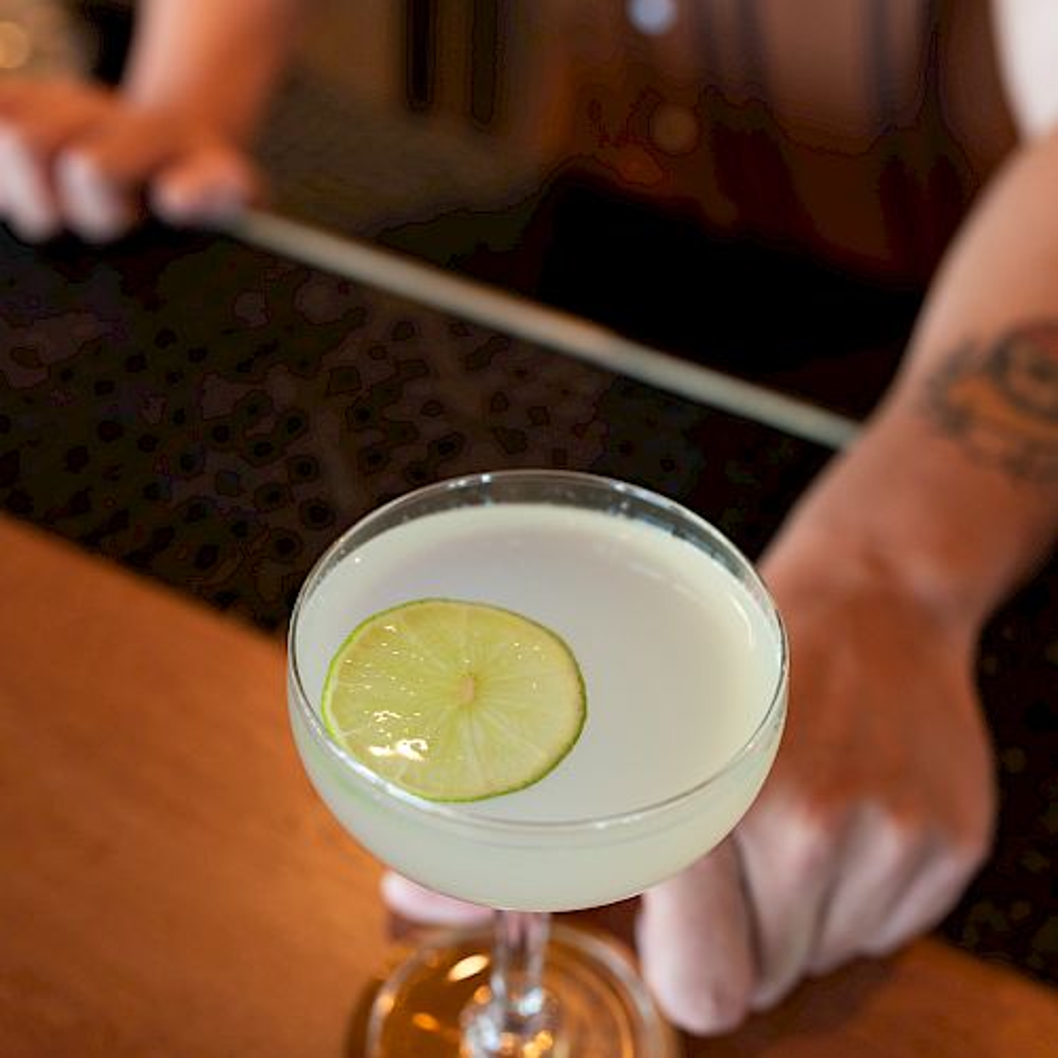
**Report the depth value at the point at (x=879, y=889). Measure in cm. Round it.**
44

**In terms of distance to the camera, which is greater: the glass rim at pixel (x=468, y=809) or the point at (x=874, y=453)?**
point at (x=874, y=453)

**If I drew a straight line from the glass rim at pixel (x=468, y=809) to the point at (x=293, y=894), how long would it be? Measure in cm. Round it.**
7

